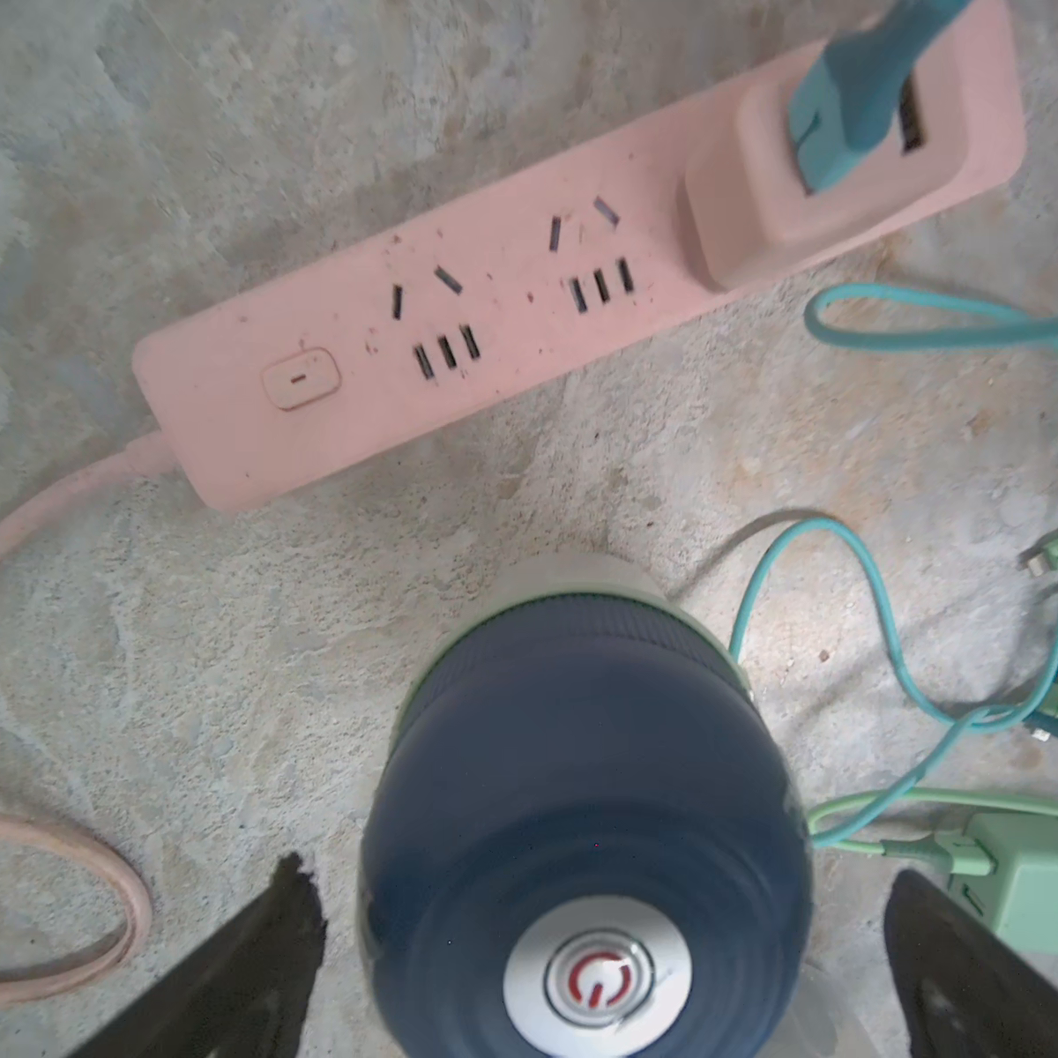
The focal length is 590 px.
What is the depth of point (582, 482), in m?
0.184
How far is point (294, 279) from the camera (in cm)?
13.8
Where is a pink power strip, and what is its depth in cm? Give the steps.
Location: (556, 266)
Edges: (166, 436), (1013, 66)
Size in pixels = sqrt((1013 - 166)^2 + (436 - 66)^2) = 924 px
True size ≈ 22.2 cm
Distance = focal length * true size / size in pixels = 590 * 22.2 / 924 = 14.2 cm
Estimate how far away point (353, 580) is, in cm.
18.4
